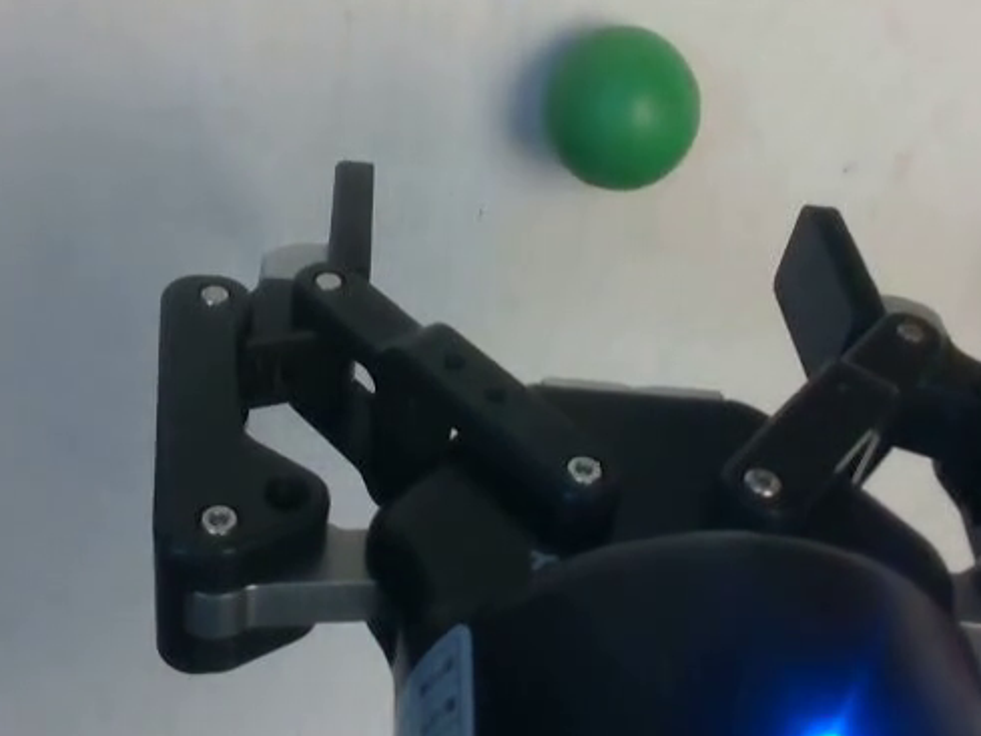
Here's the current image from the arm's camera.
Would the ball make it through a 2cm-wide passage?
Nope

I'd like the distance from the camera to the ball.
Roughly 32.2cm.

